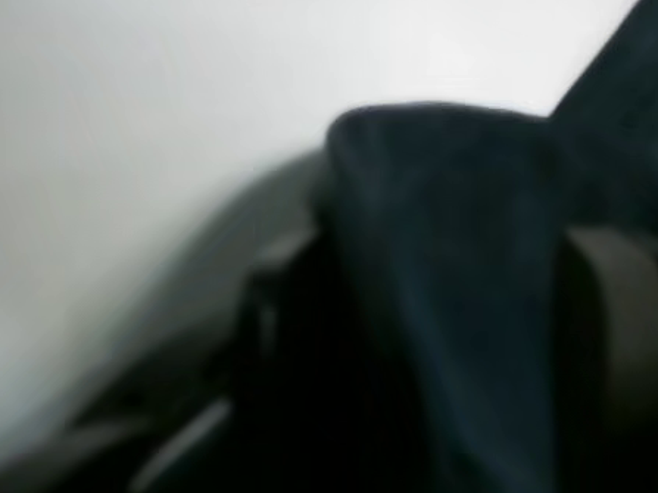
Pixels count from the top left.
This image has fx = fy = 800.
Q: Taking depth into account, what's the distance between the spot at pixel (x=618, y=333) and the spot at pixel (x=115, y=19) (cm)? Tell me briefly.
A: Somewhere around 9.7 cm.
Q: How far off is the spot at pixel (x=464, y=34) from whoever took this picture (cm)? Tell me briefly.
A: 15.8 cm from the camera.
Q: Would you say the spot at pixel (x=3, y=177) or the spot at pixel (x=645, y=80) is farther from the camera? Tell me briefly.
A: It's the spot at pixel (x=645, y=80).
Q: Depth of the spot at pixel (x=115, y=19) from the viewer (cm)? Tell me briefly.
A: Close to 14.1 cm.
